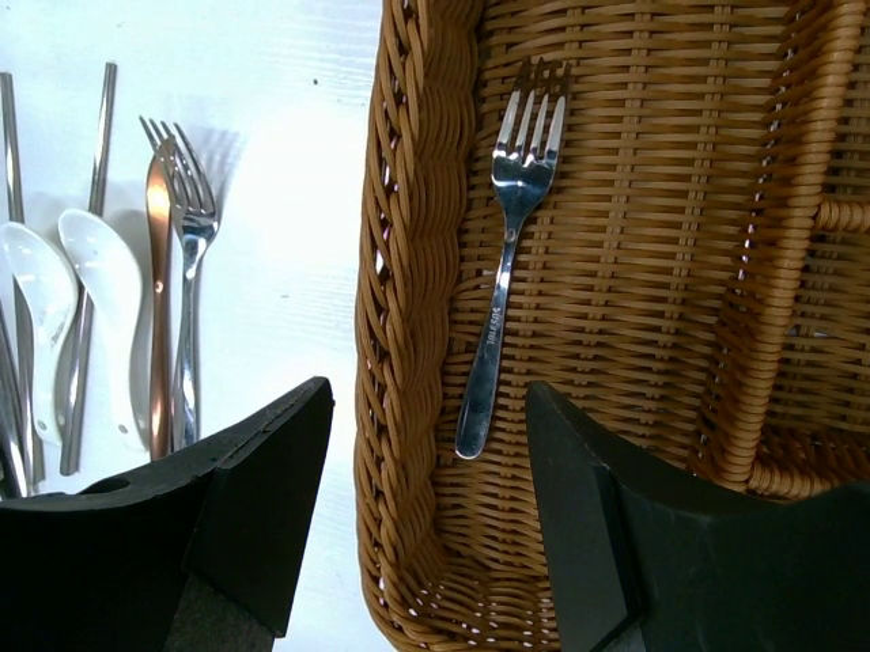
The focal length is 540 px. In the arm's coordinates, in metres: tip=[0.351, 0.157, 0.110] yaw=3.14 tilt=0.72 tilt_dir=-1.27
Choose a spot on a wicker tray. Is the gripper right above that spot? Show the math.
Wicker tray: pixel (689, 292)
Where the gripper would land: (482, 333)
Error right in the picture ≈ 0.081 m
Error up in the picture ≈ 0.019 m
Picture right, in the arm's axes = (cos(yaw), sin(yaw)) = (cos(3.14), sin(3.14)) = (-1.000, 0.002)
Picture up, in the arm's axes = (-sin(yaw), cos(yaw)) = (-0.002, -1.000)
Move = error right × picture right + error up × picture up = 0.081 × (-1.000, 0.002) + 0.019 × (-0.002, -1.000) = (-0.081, -0.019) m
New position = tip + move = (0.351, 0.157) + (-0.081, -0.019) = (0.270, 0.138) m
Distance to move = √((-0.081)² + (-0.019)²) = 0.083 m
Lined up (within 0.02 m)? 0.083 ≥ 0.02, so no
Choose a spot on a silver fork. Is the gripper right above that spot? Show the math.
Silver fork: pixel (195, 209)
Where the gripper would land: (482, 333)
Error right in the picture ≈ -0.144 m
Error up in the picture ≈ 0.052 m
Picture right, in the arm's axes = (cos(yaw), sin(yaw)) = (cos(3.14), sin(3.14)) = (-1.000, 0.002)
Picture up, in the arm's axes = (-sin(yaw), cos(yaw)) = (-0.002, -1.000)
Move = error right × picture right + error up × picture up = -0.144 × (-1.000, 0.002) + 0.052 × (-0.002, -1.000) = (0.144, -0.052) m
New position = tip + move = (0.351, 0.157) + (0.144, -0.052) = (0.495, 0.105) m
Distance to move = √(0.144² + (-0.052)²) = 0.153 m
Lined up (within 0.02 m)? 0.153 ≥ 0.02, so no
